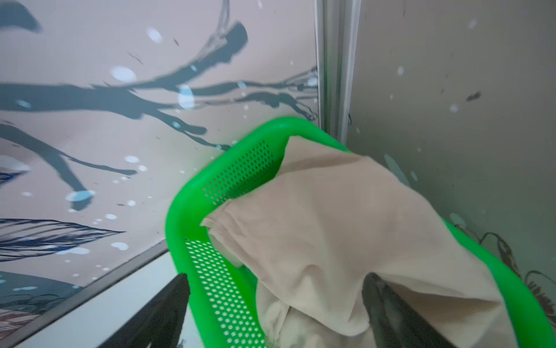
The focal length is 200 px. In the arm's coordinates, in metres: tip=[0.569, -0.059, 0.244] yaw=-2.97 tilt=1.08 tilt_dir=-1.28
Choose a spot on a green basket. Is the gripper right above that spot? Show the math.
Green basket: pixel (223, 285)
Where the gripper would land: (301, 299)
Offset right in the image ≈ -0.104 m
Offset up in the image ≈ 0.018 m
Image right, in the arm's axes = (cos(yaw), sin(yaw)) = (cos(-2.97), sin(-2.97)) = (-0.985, -0.171)
Image up, in the arm's axes = (-sin(yaw), cos(yaw)) = (0.171, -0.985)
Move = offset right * image right + offset up * image up = -0.104 * (-0.985, -0.171) + 0.018 * (0.171, -0.985) = (0.106, 0.000) m
Target = tip + move = (0.569, -0.059) + (0.106, 0.000) = (0.675, -0.059) m
Length of the move = sqrt(0.106^2 + 0.000^2) = 0.106 m
Lined up (within 0.02 m)? 0.106 >= 0.02, so no
